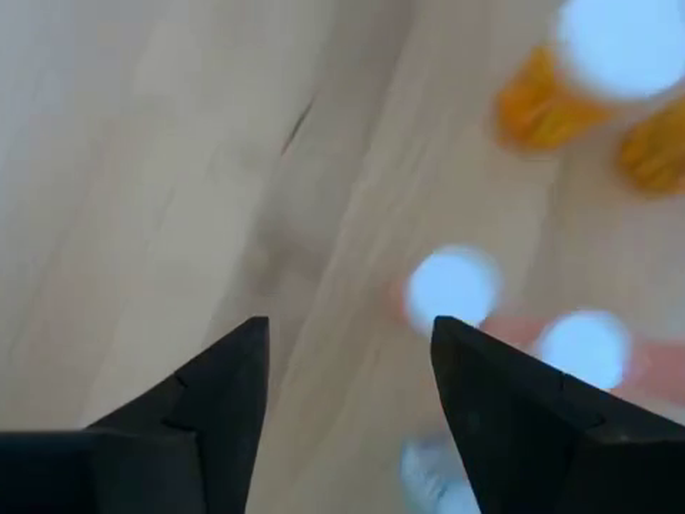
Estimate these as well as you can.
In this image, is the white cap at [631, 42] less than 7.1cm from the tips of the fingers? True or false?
false
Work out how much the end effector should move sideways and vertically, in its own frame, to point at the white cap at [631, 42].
right: 9.7cm / up: 7.2cm
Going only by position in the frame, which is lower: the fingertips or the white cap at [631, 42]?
the fingertips
